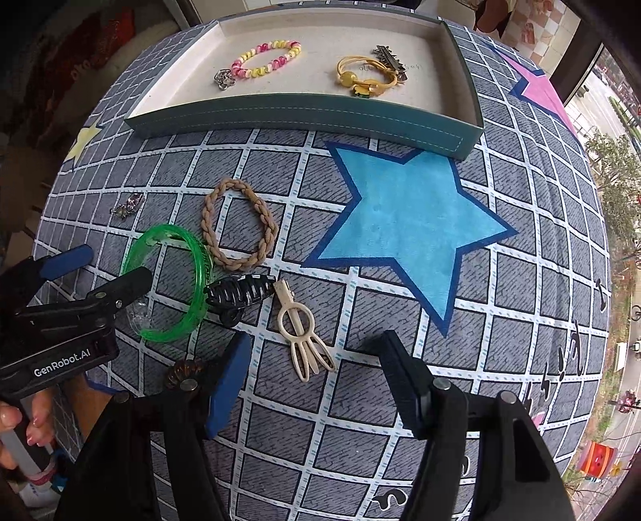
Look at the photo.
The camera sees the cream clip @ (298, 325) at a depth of 12.5 centimeters.
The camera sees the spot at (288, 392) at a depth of 12.2 centimeters.
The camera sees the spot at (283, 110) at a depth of 13.2 centimeters.
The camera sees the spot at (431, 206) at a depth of 13.1 centimeters.
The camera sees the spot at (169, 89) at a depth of 17.5 centimeters.
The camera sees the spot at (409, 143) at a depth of 13.6 centimeters.
